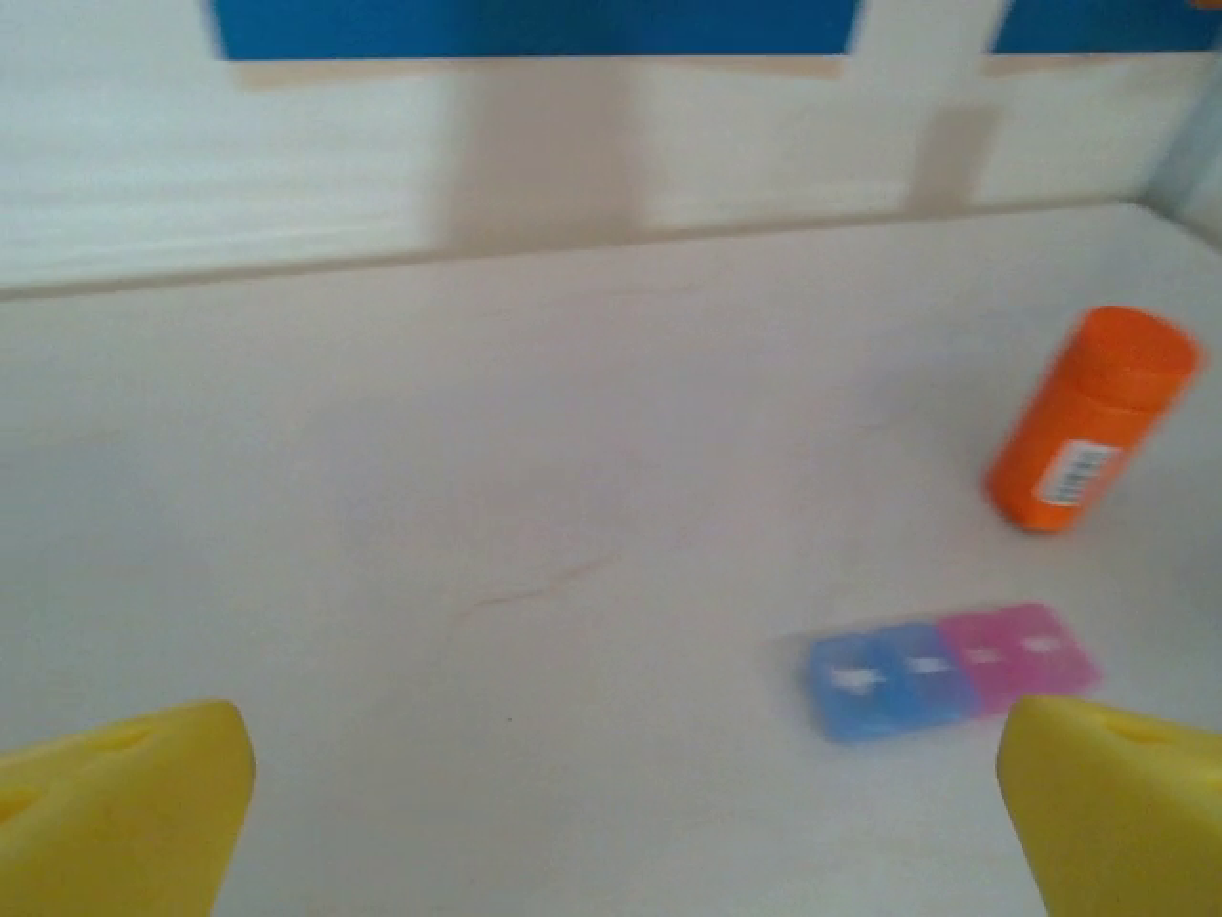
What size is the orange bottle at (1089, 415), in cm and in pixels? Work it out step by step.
Real size ≈ 11.4 cm
Endpoints: (1015, 523), (1158, 318)
Size in pixels = √((1158 − 1015)² + (523 − 318)²) = 250 px
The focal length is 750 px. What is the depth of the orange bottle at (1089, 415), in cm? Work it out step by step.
Depth = focal length × real size / size in pixels = 750 × 11.4 / 250 = 34.2 cm
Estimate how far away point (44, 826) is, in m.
0.06
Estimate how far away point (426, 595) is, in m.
0.33
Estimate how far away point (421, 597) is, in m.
0.32
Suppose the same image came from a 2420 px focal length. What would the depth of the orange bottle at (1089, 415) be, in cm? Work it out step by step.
Depth = focal length × real size / size in pixels = 2420 × 11.4 / 250 = 110.4 cm
